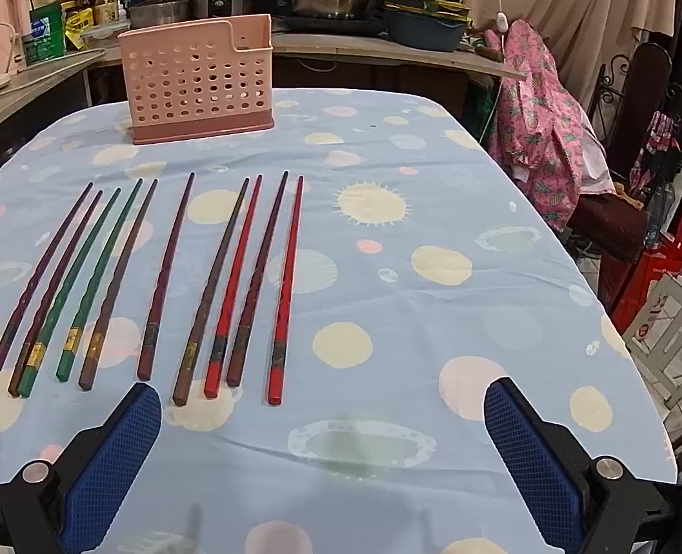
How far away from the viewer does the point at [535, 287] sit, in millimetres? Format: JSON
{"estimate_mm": 287}
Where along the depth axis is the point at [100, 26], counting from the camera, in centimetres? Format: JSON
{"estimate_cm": 85.5}
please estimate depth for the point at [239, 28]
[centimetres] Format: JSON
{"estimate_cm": 43.2}
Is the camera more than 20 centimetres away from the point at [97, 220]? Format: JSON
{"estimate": true}
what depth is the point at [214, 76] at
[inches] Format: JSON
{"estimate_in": 16.5}
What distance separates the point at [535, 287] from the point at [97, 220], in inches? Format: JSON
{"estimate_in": 14.8}
